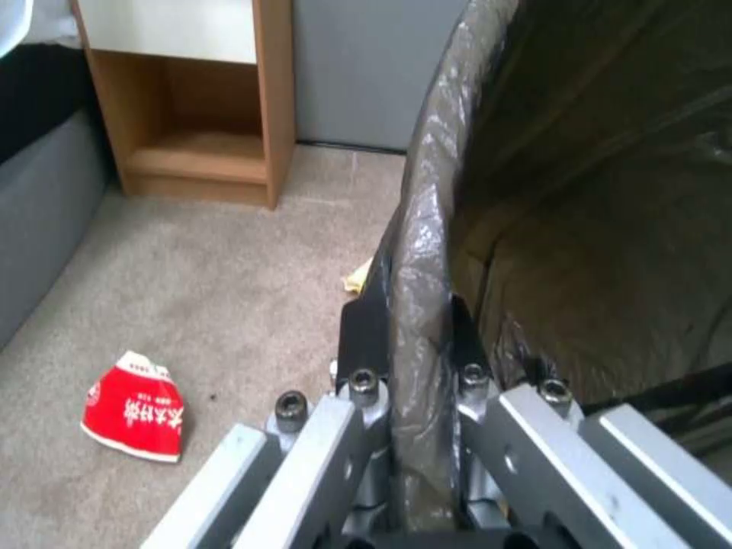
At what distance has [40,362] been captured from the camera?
64.6cm

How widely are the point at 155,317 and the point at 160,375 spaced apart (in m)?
0.201

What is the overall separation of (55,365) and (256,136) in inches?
26.40

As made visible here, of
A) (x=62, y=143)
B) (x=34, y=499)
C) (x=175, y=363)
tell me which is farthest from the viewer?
(x=62, y=143)

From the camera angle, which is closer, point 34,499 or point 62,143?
point 34,499

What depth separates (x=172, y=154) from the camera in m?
1.004

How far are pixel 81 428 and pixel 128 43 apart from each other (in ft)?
1.965

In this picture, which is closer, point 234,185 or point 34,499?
point 34,499

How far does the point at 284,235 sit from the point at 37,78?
1.700ft

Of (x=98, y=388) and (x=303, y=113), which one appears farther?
(x=303, y=113)

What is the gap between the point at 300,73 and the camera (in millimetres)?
1121

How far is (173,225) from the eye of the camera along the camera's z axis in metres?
0.909

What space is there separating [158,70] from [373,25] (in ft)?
2.045

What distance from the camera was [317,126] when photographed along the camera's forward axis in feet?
3.933

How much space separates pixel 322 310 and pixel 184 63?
2.611 feet

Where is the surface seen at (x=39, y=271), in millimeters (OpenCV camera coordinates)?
(-628, -9, 717)

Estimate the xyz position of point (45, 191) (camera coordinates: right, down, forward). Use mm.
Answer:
(-622, -127, 725)

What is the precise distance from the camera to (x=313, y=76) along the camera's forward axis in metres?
1.123

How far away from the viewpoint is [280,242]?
89.4cm

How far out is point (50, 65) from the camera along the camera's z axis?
2.397ft

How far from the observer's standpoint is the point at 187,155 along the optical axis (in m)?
1.005

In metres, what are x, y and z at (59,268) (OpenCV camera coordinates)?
(-0.634, -0.016, 0.774)

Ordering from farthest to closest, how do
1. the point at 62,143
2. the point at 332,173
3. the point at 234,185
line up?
the point at 332,173 → the point at 234,185 → the point at 62,143
